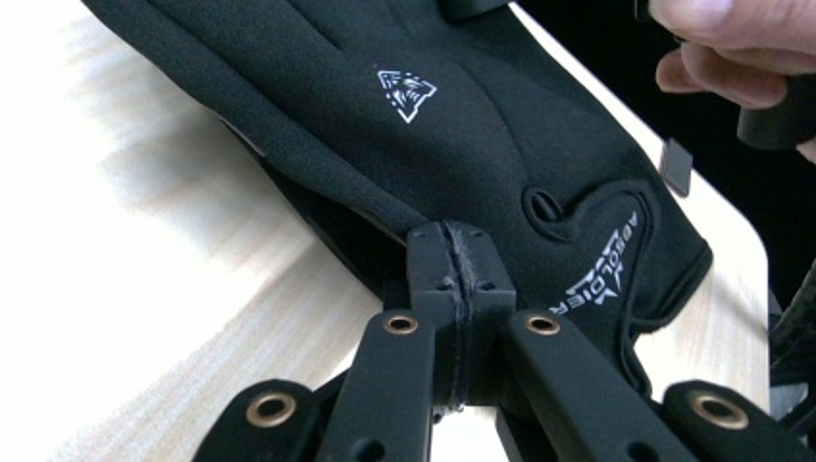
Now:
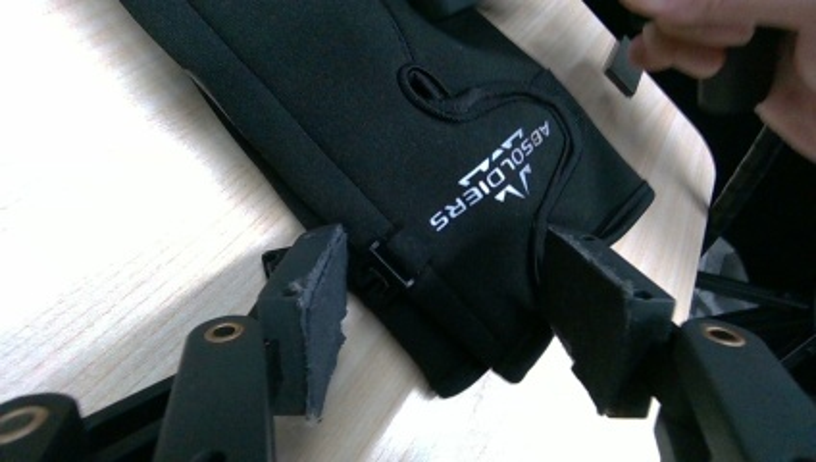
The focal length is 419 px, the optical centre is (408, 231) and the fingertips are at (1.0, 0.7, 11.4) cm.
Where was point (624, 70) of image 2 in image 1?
[676, 172]
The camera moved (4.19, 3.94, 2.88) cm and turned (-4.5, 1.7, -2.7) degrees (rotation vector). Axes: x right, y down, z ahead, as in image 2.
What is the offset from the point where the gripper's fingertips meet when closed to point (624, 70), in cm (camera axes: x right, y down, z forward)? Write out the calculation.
Match in image 1: (676, 172)
Lens distortion: small
With the camera's turn undone = (676, 172) rotated by (4.5, -1.7, 2.7) degrees = (665, 152)
Disparity in y = 152 - 70 = 82 px
Pixels from centre = 152 - 231 = -79 px
Depth = (focal length * move down - pixels from centre * move ahead) / disparity = (419 * 3.94 - (-79) * 2.88) / 82 = (1650.86 - (-227.52)) / 82 = 1878.38 / 82 = 22.9 cm
Right of the camera = (x - centre x) * depth / focal length = (624 - 408) * 22.9 / 419 = 11.8 cm
Down from the camera = (y - centre y) * depth / focal length = (70 - 231) * 22.9 / 419 = -8.8 cm
From the fingertips = (right, down, depth) - fingertips = (11.8, -8.8, 22.9) - (1.0, 0.7, 11.4) = (10.8, -9.5, 11.5) cm
Between the fingers? no
